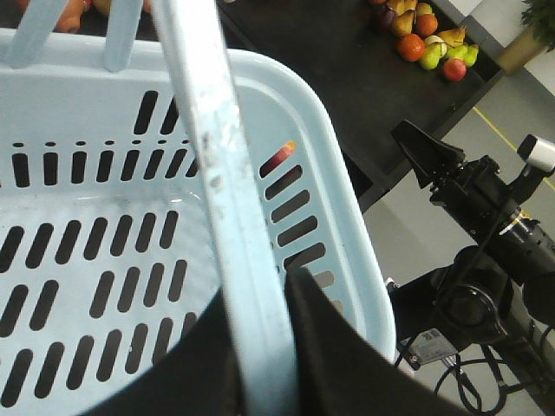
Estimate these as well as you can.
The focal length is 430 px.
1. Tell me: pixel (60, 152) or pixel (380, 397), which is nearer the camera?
pixel (380, 397)
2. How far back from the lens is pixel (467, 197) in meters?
0.422
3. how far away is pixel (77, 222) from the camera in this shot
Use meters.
0.307
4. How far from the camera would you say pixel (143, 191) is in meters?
0.333
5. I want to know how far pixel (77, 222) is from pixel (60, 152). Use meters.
0.066
